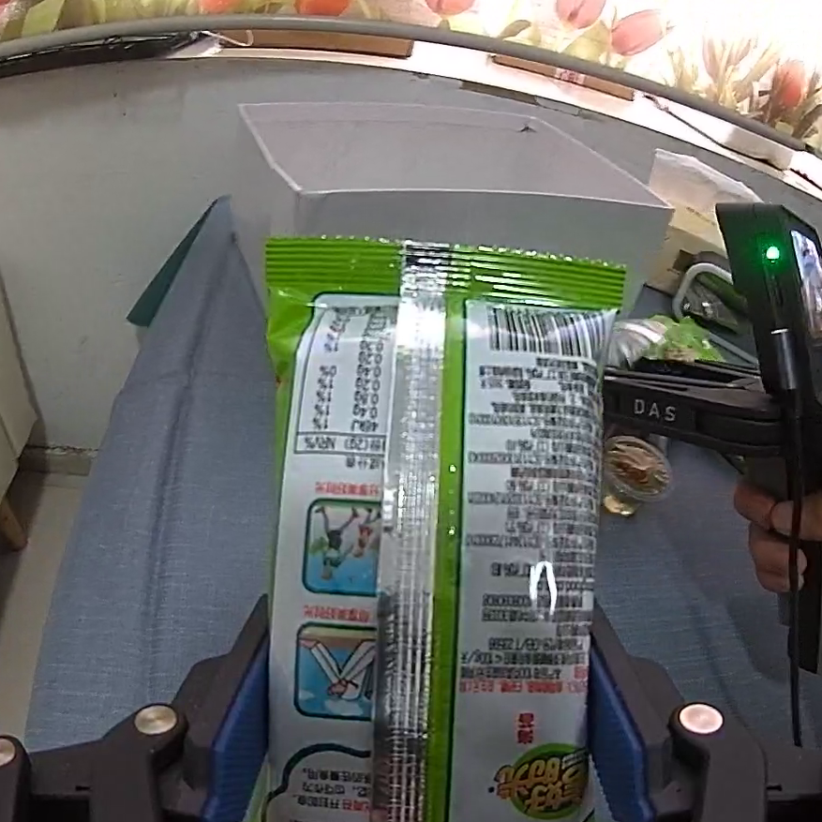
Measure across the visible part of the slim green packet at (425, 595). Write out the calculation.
True size ≈ 5.5 cm
Endpoints: (273, 586), (591, 606)
Apparent size = √((591 - 273)² + (606 - 586)²) = 319 px
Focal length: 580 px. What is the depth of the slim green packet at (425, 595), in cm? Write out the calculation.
Distance = focal length · true size / apparent size = 580 · 5.5 / 319 = 10.0 cm
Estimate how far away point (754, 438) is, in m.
0.20
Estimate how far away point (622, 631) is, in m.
0.27
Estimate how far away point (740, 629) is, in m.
0.28
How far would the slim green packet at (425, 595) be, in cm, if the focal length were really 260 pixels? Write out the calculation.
Distance = focal length · true size / apparent size = 260 · 5.5 / 319 = 4.5 cm
